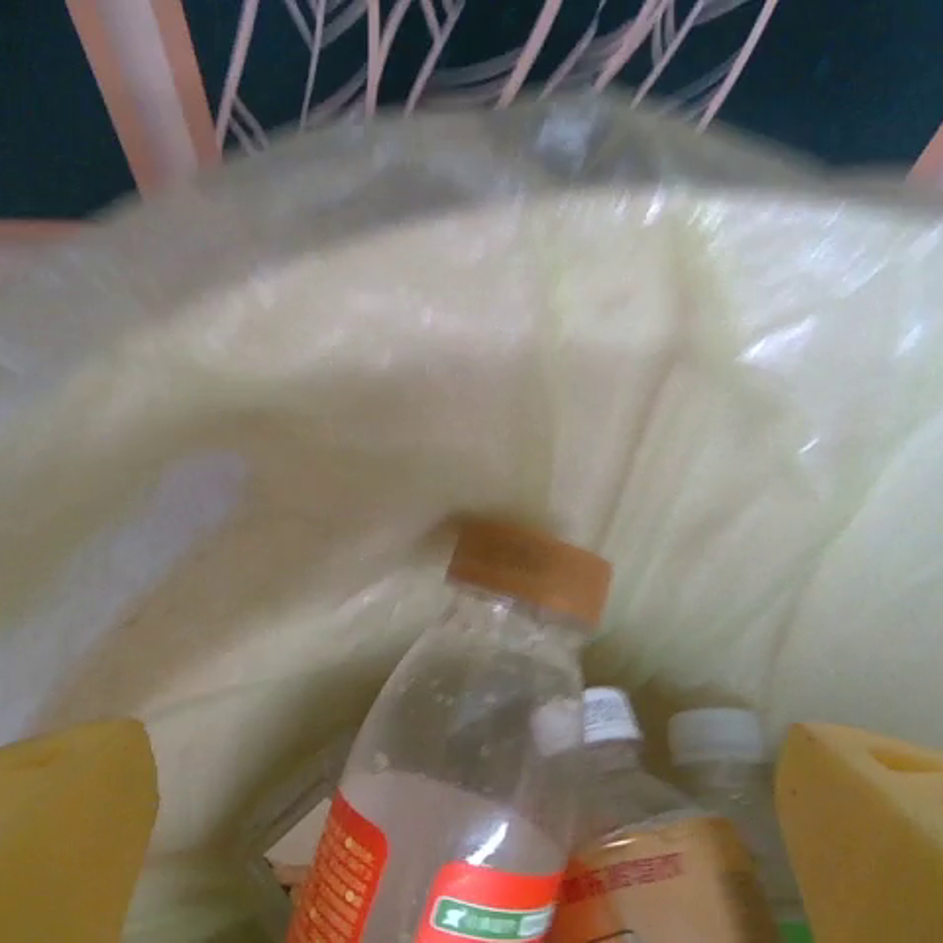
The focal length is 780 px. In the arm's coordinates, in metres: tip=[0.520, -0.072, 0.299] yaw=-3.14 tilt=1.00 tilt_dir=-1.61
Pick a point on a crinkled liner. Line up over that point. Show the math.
Crinkled liner: at (773, 393)
Going straight down, the gripper lands at: (436, 839)
Offset right in the picture ≈ 0.063 m
Offset up in the picture ≈ 0.075 m
Picture right, in the arm's axes = (cos(yaw), sin(yaw)) = (cos(-3.14), sin(-3.14)) = (-1.000, -0.002)
Picture up, in the arm's axes = (-sin(yaw), cos(yaw)) = (0.002, -1.000)
Move = offset right * picture right + offset up * picture up = 0.063 * (-1.000, -0.002) + 0.075 * (0.002, -1.000) = (-0.063, -0.075) m
Target = tip + move = (0.520, -0.072) + (-0.063, -0.075) = (0.457, -0.147) m
Length of the move = sqrt((-0.063)^2 + (-0.075)^2) = 0.098 m
Already lined up (within 0.02 m)? 0.098 >= 0.02, so no
